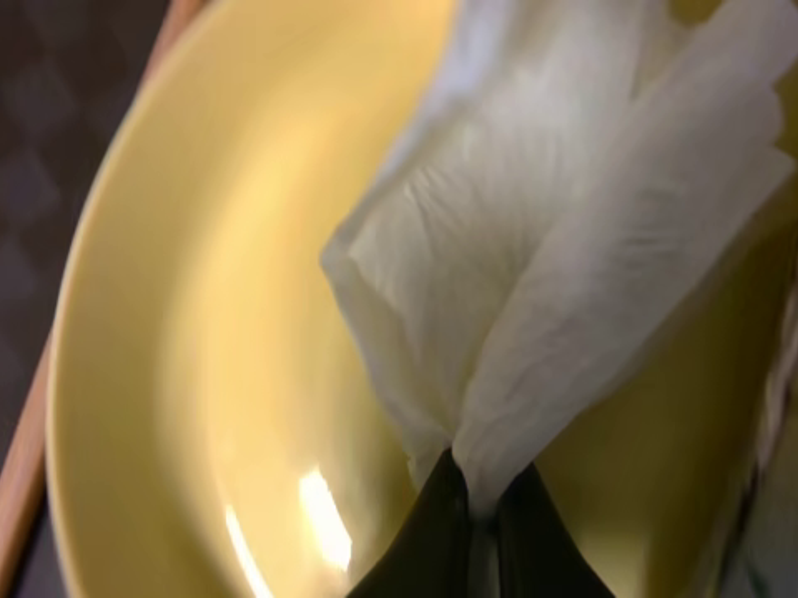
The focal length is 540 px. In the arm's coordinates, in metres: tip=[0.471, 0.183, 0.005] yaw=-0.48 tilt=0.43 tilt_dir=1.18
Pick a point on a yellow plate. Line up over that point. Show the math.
Yellow plate: pixel (233, 490)
Where the gripper would land: (476, 490)
Gap right in the picture ≈ -0.046 m
Gap up in the picture ≈ -0.003 m
Picture right, in the arm's axes = (cos(yaw), sin(yaw)) = (cos(-0.48), sin(-0.48)) = (0.887, -0.462)
Picture up, in the arm's axes = (-sin(yaw), cos(yaw)) = (0.462, 0.887)
Move = gap right × picture right + gap up × picture up = -0.046 × (0.887, -0.462) + (-0.003) × (0.462, 0.887) = (-0.042, 0.019) m
Goal = tip + move = (0.471, 0.183) + (-0.042, 0.019) = (0.429, 0.202) m
Length of the move = √((-0.042)² + 0.019²) = 0.046 m
Lined up to begin with (within 0.02 m)? 0.046 ≥ 0.02, so no
